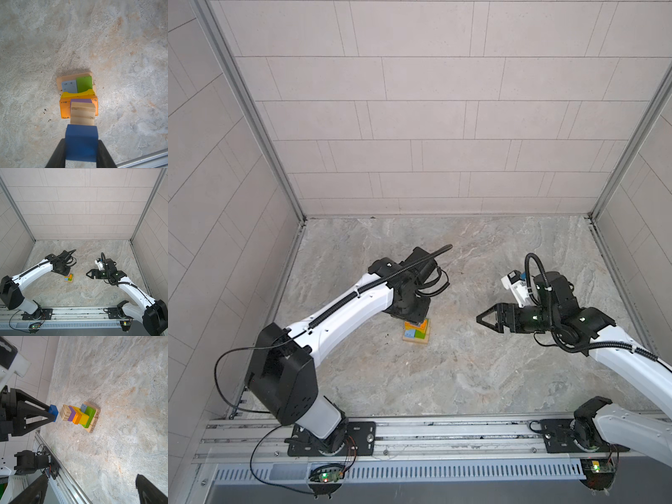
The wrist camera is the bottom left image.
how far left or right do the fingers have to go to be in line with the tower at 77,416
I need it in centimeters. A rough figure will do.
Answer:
3 cm left or so.
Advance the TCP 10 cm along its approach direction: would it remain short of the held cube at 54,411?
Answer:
Yes.
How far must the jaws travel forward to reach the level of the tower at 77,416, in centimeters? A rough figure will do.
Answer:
Around 18 cm to go.
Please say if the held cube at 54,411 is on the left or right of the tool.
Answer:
That's left.
